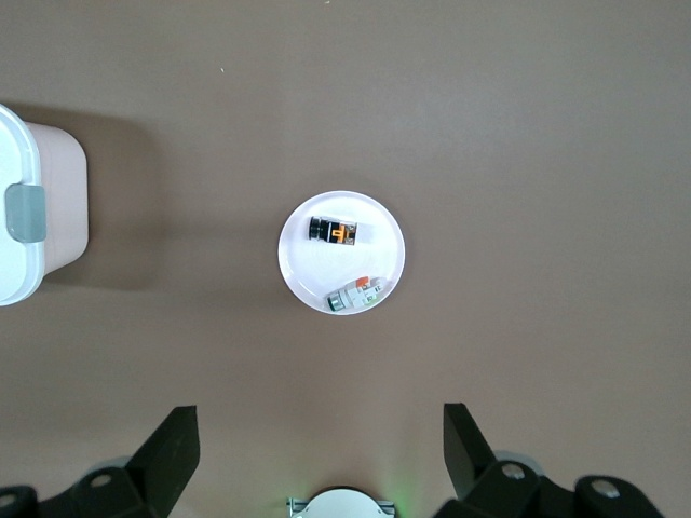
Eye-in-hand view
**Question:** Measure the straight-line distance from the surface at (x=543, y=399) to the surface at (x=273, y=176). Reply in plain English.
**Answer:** They're about 0.552 m apart.

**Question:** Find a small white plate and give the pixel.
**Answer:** (x=297, y=266)

